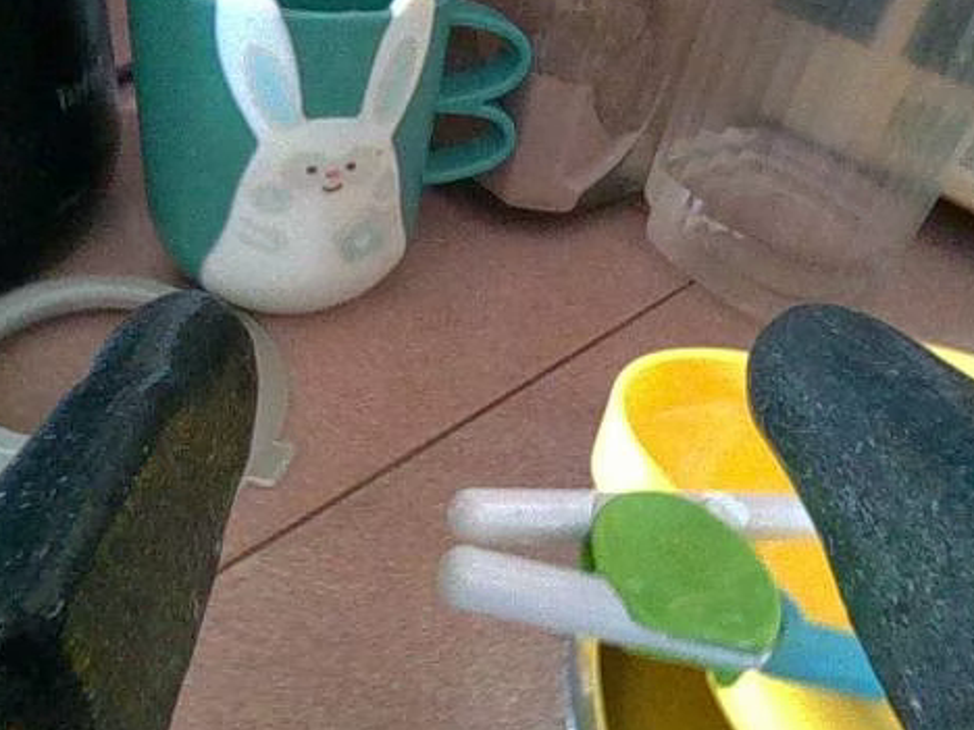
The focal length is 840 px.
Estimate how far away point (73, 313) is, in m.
0.224
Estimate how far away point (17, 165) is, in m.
0.214
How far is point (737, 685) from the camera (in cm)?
13.1
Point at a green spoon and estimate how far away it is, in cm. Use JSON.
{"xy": [677, 568], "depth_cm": 11.1}
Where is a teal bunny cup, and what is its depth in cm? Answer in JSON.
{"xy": [302, 102], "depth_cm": 19.1}
